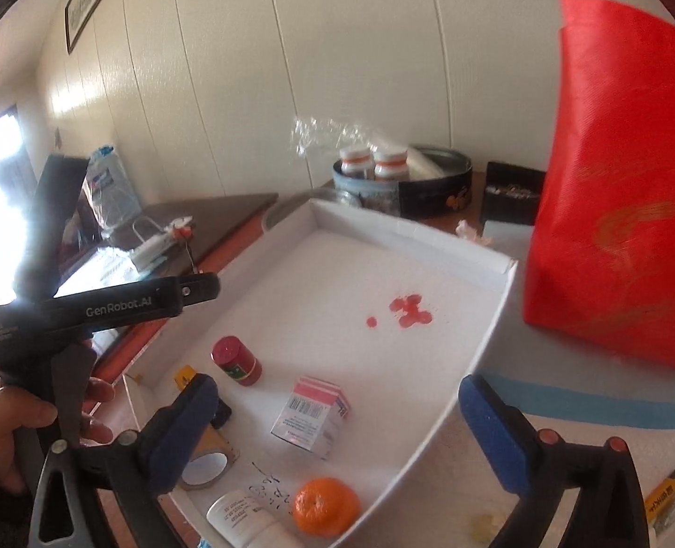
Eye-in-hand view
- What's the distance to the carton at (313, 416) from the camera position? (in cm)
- 16.6 cm
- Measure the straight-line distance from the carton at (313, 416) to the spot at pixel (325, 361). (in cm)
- 6.9 cm
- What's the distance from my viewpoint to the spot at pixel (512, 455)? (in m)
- 0.059 m
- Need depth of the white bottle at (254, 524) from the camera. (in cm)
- 11.7 cm
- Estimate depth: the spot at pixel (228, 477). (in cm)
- 16.7 cm
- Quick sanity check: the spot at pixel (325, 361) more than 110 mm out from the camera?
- yep
